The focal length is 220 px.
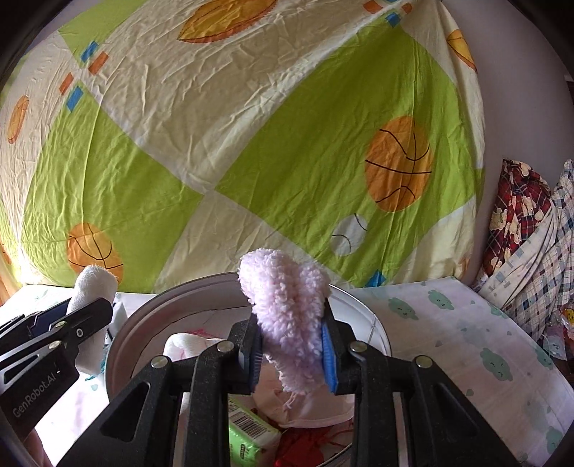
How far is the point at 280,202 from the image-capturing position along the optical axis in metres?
0.321

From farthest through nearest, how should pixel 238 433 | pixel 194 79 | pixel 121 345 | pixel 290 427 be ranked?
pixel 194 79 → pixel 121 345 → pixel 290 427 → pixel 238 433

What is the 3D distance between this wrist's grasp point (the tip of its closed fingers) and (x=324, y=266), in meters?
0.239

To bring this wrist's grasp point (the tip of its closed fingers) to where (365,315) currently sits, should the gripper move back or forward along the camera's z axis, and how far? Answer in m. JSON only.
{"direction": "forward", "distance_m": 0.096}

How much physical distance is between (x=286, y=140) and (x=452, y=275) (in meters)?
0.439

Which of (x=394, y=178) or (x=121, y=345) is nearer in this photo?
(x=121, y=345)

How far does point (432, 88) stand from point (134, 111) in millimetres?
483

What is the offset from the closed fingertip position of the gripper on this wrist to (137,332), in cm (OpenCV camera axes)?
(-17.4, 6.0, 6.5)

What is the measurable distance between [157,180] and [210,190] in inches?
3.14

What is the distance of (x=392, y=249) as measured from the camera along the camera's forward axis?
36.3cm

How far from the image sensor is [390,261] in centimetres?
37.1

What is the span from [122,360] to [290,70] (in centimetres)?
40.0

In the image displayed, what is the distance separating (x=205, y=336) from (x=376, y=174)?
1.105 feet

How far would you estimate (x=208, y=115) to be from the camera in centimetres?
23.7

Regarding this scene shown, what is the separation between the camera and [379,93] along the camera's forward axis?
0.264 meters

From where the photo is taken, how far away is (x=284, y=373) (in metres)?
0.090

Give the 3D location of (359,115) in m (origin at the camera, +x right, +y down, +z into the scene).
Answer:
(0.106, -0.199, 0.279)

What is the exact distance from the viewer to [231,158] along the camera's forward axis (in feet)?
0.879

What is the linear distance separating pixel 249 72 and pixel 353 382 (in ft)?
1.085

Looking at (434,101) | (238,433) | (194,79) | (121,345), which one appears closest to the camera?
(238,433)

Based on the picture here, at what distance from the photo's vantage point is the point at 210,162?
264 millimetres

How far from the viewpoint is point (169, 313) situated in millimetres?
251

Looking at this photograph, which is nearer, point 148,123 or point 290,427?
point 290,427

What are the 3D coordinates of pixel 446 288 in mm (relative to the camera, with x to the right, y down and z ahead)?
(314, 83, 355)

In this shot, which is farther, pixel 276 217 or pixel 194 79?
pixel 276 217

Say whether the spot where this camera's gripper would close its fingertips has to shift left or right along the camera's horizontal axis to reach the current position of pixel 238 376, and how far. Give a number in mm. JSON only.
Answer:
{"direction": "left", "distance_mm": 19}

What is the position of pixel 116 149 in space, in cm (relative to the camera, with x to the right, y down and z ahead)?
(-24.9, -14.0, 22.1)
